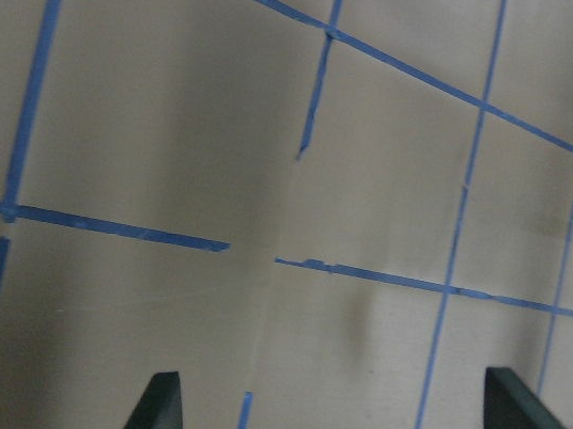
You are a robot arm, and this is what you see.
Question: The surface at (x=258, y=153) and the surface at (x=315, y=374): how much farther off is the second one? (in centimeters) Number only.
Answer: 7.2

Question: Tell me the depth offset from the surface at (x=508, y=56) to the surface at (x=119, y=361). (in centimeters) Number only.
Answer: -17.2

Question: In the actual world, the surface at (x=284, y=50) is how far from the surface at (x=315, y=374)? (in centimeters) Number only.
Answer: 34.0

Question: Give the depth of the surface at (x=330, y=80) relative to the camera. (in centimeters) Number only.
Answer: 50.1

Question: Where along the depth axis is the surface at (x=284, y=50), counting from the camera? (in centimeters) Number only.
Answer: 47.2

